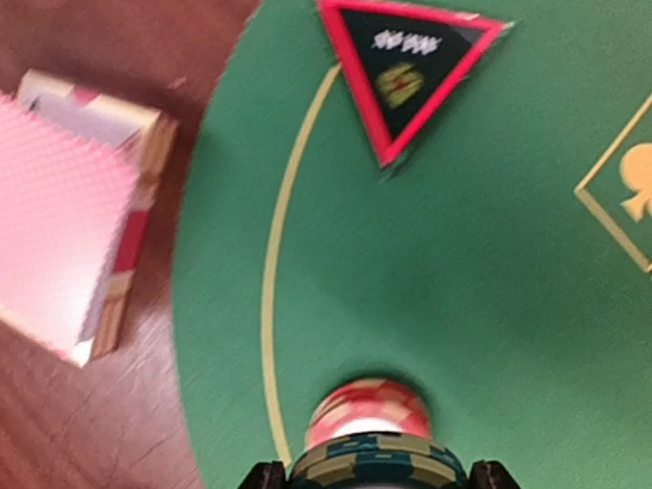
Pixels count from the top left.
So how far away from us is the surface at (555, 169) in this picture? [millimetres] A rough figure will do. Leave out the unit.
146

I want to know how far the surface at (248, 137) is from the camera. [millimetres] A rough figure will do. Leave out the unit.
158

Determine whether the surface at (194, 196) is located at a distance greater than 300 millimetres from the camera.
nope

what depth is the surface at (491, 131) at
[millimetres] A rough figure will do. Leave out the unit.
148

